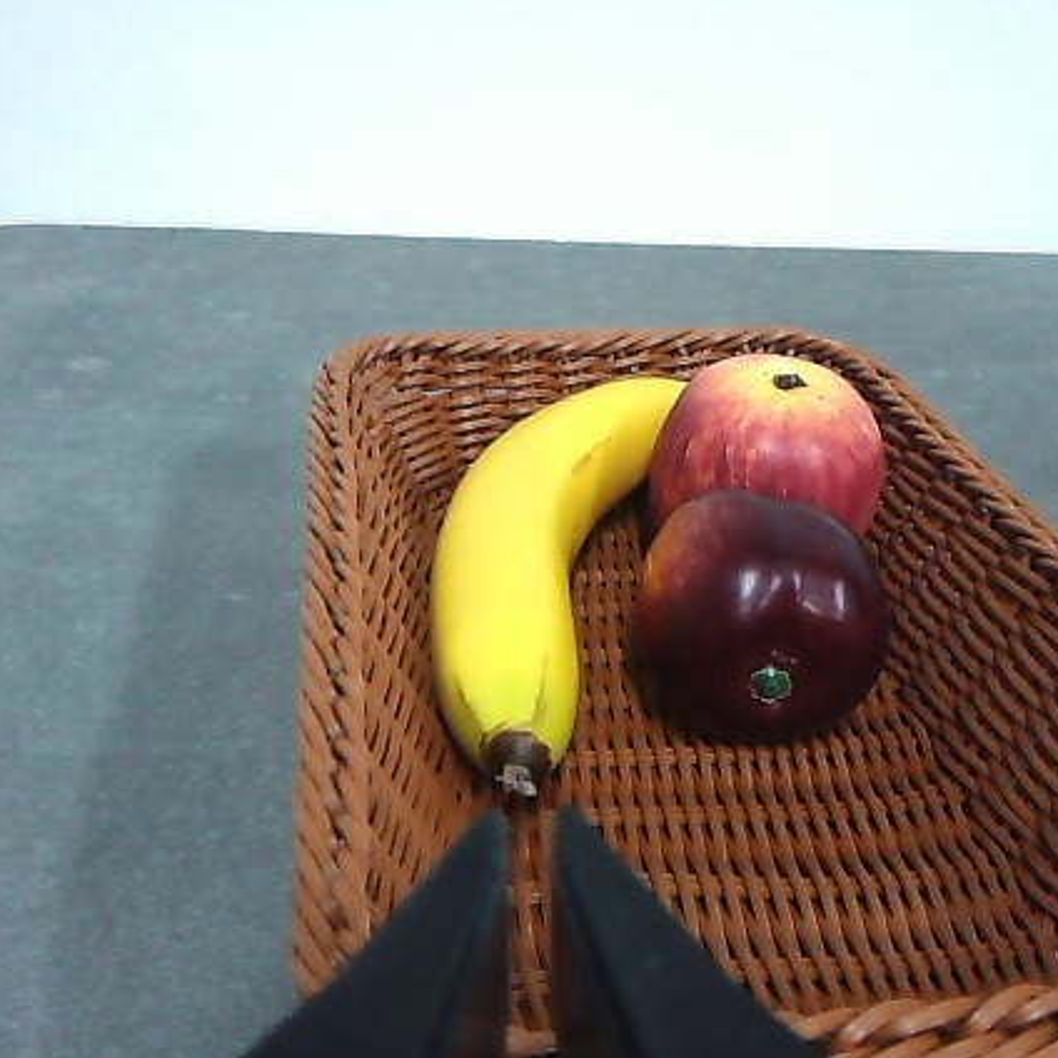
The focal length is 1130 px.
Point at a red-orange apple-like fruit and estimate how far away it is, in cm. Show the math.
Location: (774, 435)
Edge pixels: (661, 437), (885, 445)
Apparent size = √((885 - 661)² + (445 - 437)²) = 224 px
True size ≈ 6.5 cm
Distance = focal length × true size / apparent size = 1130 × 6.5 / 224 = 32.8 cm
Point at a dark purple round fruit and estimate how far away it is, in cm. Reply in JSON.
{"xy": [762, 610], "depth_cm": 27.4}
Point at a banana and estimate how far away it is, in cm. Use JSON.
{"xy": [517, 572], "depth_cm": 28.9}
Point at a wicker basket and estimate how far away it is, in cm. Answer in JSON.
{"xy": [1011, 722], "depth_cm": 28.1}
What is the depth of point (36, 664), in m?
0.332
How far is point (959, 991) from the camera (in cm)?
23.9
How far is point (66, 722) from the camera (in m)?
0.311
